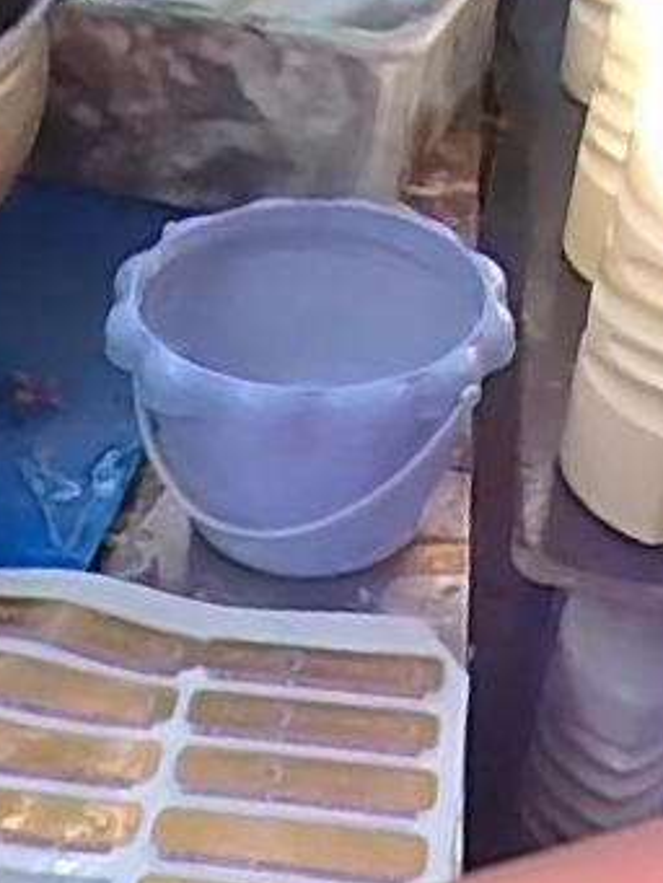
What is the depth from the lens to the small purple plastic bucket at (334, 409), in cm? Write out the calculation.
Edges: (105, 350), (514, 350)
True size across the line of sight ≈ 17.4 cm
Size in pixels = 514 − 105 = 409 px
Focal length ≈ 1500 px
Depth = focal length × true size / size in pixels = 1500 × 17.4 / 409 = 63.8 cm
